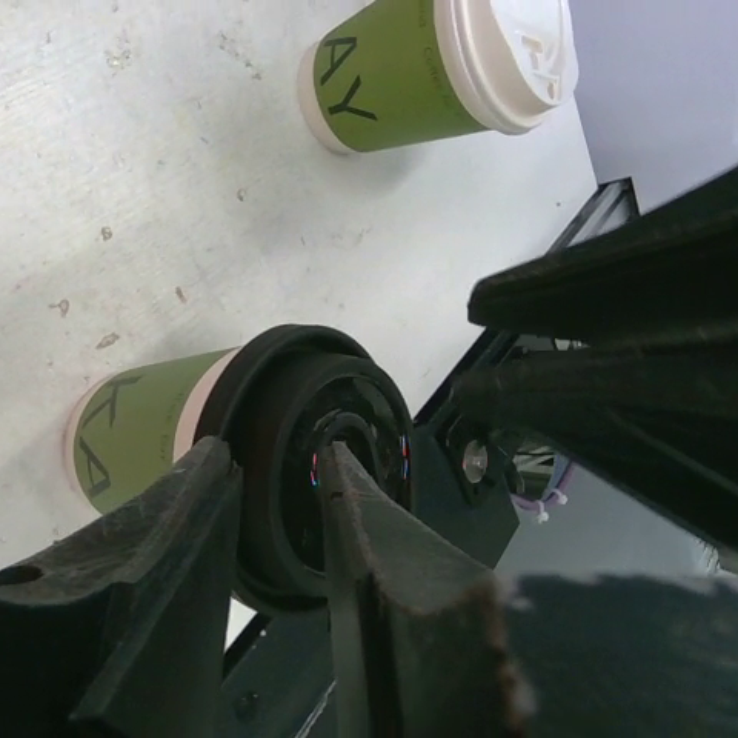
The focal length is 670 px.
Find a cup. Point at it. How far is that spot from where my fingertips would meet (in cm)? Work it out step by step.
Where the fingertips would meet: pixel (274, 452), depth ≈ 14.9 cm
Cup: pixel (434, 69), depth ≈ 28.9 cm
Ahead = object depth - fingertip depth = 28.9 - 14.9 = 14.0 cm
Right of the fingertips ≈ 6.5 cm
Down from the fingertips ≈ -15.1 cm
Straight-line distance = sqrt(ahead^2 + right^2 + down^2) = sqrt(14.0^2 + 6.5^2 + (-15.1)^2) = 21.6 cm
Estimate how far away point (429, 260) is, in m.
0.438
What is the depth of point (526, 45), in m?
0.281
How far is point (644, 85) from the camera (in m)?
0.603
